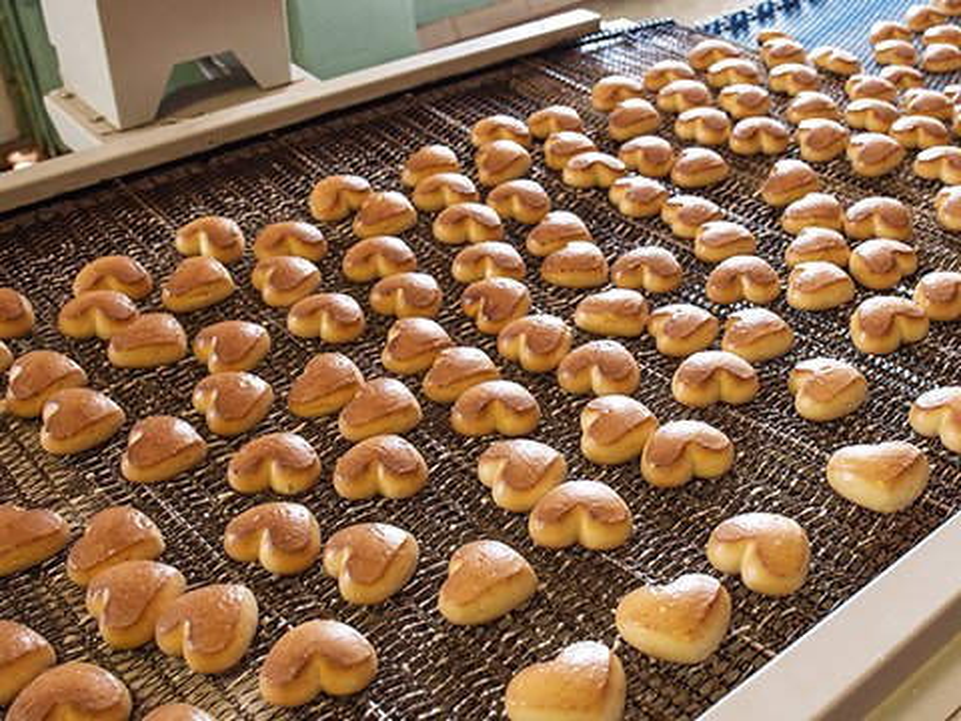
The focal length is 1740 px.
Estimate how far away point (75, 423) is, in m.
1.03
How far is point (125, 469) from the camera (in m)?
1.01
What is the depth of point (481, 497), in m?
0.99
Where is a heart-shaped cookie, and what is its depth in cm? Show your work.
Location: (317, 663)
Edges: (261, 679), (373, 647)
Size in the image = sqrt((373 - 261)**2 + (679 - 647)**2) = 116 px
True size ~ 5.8 cm
Depth = focal length * true size / size in the image = 1740 * 5.8 / 116 = 87.0 cm
